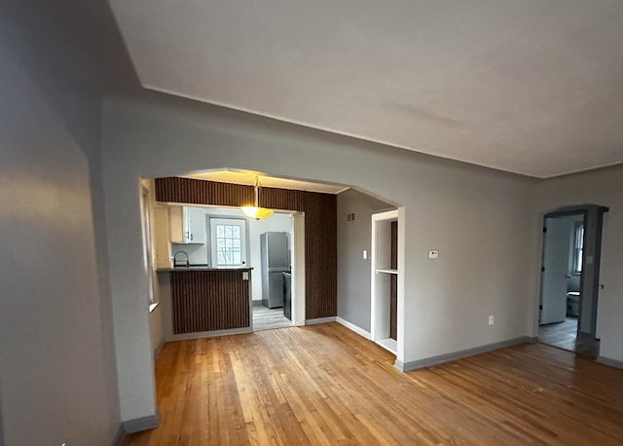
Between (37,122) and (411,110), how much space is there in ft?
6.80

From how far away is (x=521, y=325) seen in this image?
13.4 ft

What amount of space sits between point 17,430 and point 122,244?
136cm

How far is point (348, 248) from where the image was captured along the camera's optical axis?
4910 millimetres

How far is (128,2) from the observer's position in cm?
102

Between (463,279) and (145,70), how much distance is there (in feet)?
12.9

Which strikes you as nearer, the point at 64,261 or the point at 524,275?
the point at 64,261

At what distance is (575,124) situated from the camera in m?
2.09

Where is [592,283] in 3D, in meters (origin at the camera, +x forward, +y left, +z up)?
(4.42, -4.69, -1.02)

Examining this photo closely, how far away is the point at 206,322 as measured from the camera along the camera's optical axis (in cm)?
432

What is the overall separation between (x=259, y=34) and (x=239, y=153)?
1212 millimetres

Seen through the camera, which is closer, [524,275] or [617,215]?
[617,215]

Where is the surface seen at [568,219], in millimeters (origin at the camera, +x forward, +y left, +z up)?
(5273, -5106, 68)

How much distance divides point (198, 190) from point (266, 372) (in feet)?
9.11

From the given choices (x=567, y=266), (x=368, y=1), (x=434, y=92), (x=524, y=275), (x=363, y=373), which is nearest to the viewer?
(x=368, y=1)

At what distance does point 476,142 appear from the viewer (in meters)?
2.51

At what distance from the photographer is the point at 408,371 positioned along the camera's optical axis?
3.17 m

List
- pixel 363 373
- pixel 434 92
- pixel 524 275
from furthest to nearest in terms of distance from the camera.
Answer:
pixel 524 275
pixel 363 373
pixel 434 92

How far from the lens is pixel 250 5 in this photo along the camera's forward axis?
3.41 feet

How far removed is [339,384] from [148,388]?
1832mm

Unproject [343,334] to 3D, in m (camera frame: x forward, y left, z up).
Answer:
(4.46, -0.53, -1.88)

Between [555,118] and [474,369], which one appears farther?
[474,369]

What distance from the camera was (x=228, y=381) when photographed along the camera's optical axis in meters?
2.95
